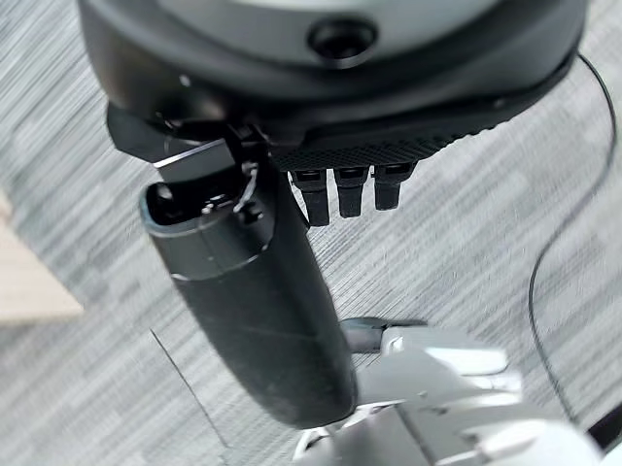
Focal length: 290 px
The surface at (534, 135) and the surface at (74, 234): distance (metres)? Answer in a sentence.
In the real scene, the surface at (534, 135) and the surface at (74, 234) are separated by 1.050 metres, point to point.
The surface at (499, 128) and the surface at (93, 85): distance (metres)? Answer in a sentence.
In the real scene, the surface at (499, 128) and the surface at (93, 85) are separated by 0.983 metres, point to point.
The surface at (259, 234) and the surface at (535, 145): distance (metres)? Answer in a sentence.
In the real scene, the surface at (259, 234) and the surface at (535, 145) are separated by 0.692 metres, point to point.
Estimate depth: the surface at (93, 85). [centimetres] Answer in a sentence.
In camera coordinates, the surface at (93, 85) has a depth of 78.2 centimetres.
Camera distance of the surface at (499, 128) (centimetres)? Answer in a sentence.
The distance from the camera to the surface at (499, 128) is 58.1 centimetres.
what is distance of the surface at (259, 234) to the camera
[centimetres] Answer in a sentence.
In camera coordinates, the surface at (259, 234) has a depth of 7.2 centimetres.
